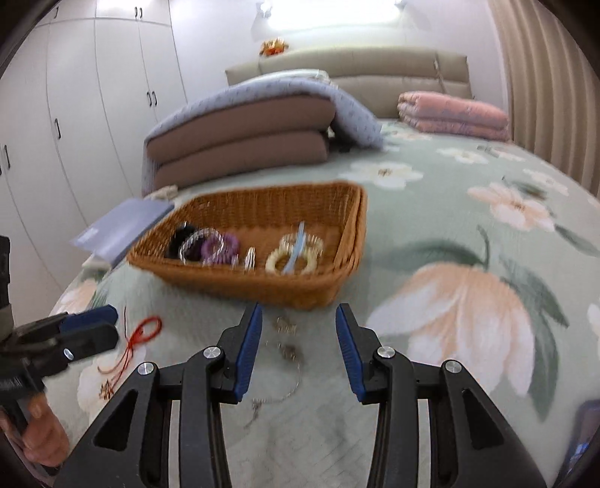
### How far does the spot at pixel (x=162, y=184) lie from the point of view of this shot? Use a full sentence.
The spot at pixel (x=162, y=184) lies at roughly 685 mm from the camera.

### How far does the spot at pixel (x=363, y=300) lie from the point of view of this shot? Use a full sentence.
The spot at pixel (x=363, y=300) lies at roughly 211 mm from the camera.

### How far does the spot at pixel (x=248, y=228) lie from the point of view of this shot? Use a full sentence.
The spot at pixel (x=248, y=228) lies at roughly 349 mm from the camera.

